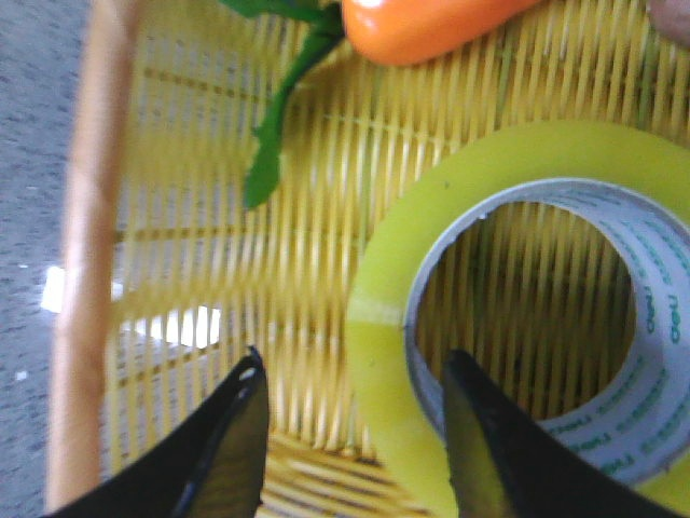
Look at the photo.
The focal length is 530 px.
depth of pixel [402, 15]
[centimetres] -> 16.1
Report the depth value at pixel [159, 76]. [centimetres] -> 15.8
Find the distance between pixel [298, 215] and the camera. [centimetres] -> 19.9
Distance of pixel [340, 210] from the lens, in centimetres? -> 19.8
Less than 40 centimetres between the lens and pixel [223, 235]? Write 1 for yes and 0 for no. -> 1
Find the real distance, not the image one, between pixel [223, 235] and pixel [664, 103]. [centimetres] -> 16.2
